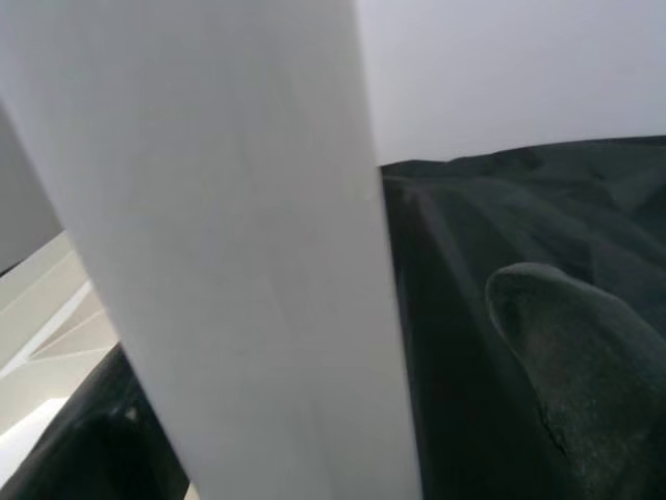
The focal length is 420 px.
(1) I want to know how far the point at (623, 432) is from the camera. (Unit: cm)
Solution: 6.1
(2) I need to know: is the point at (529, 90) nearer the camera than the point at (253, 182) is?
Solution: no
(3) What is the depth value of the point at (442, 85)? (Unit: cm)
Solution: 45.7
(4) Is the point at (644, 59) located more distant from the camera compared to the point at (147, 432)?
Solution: yes
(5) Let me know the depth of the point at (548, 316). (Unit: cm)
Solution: 7.8
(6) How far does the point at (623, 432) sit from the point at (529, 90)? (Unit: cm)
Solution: 45.8
